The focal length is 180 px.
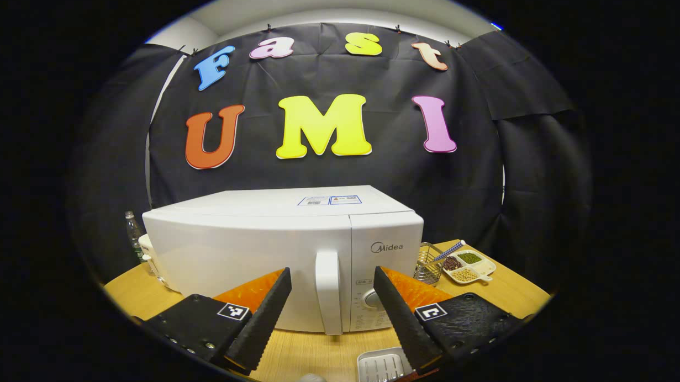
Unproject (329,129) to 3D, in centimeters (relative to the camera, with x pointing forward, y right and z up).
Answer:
(61.3, -3.8, 25.8)

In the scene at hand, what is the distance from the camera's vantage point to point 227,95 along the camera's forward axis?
0.539 m

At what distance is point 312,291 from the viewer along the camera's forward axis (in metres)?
0.159

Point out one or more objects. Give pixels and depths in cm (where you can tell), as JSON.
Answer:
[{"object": "bottle", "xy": [131, 231]}, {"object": "white cup", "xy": [146, 251]}, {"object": "white ridged tray", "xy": [381, 365]}, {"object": "wooden table", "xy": [323, 356]}, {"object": "small wire basket", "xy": [427, 263]}, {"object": "white microwave", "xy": [251, 251], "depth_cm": 15.0}]

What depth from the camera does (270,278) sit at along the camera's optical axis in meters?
0.119

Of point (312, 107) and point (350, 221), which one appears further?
point (312, 107)

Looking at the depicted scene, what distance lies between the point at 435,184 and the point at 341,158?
39.0 centimetres

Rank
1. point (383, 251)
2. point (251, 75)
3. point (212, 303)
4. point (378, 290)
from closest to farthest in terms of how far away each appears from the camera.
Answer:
point (212, 303)
point (378, 290)
point (383, 251)
point (251, 75)

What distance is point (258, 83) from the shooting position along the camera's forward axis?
558mm

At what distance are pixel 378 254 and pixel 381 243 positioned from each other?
0.014 meters

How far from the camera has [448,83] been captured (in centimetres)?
55.6

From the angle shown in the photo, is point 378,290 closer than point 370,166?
Yes

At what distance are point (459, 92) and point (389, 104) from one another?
0.398 meters

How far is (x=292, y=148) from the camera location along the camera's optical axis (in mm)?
600

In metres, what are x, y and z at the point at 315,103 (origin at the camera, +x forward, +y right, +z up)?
(0.602, -0.092, 0.385)

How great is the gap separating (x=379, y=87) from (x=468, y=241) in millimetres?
874

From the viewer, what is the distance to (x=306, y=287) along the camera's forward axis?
0.519 ft

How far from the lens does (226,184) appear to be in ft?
1.863
